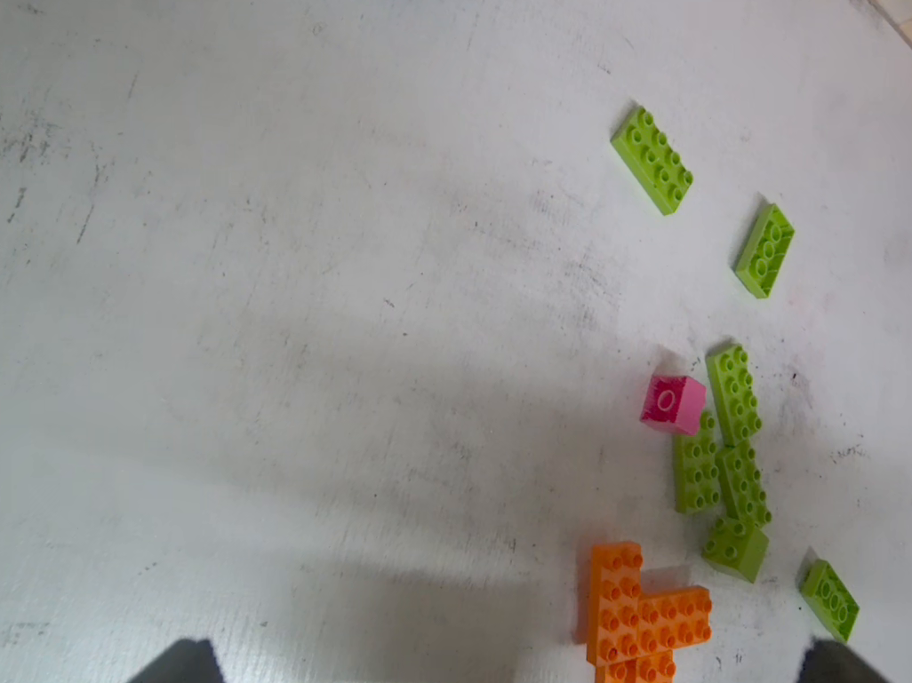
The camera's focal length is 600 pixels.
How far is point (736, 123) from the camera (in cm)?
45.5
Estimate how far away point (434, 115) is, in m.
0.320
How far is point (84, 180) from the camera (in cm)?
23.9
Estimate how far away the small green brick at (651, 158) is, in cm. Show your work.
Actual size: about 6.3 cm
Opposite edges: (625, 122), (682, 200)
Size in pixels = sqrt((682 - 625)^2 + (200 - 122)^2) = 97 px
Depth = focal length * actual size / size in pixels = 600 * 6.3 / 97 = 39.0 cm
